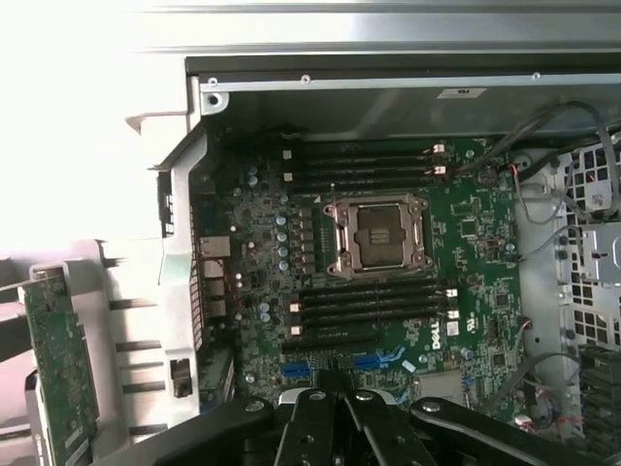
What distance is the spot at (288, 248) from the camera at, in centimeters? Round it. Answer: 35 cm from the camera.
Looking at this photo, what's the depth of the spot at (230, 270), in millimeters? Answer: It's about 348 mm away.
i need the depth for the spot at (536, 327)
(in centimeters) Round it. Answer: About 39 cm from the camera.
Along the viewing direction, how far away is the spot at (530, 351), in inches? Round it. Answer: Roughly 15 in from the viewpoint.
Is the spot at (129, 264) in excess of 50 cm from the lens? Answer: No.
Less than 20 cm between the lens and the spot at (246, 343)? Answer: No.
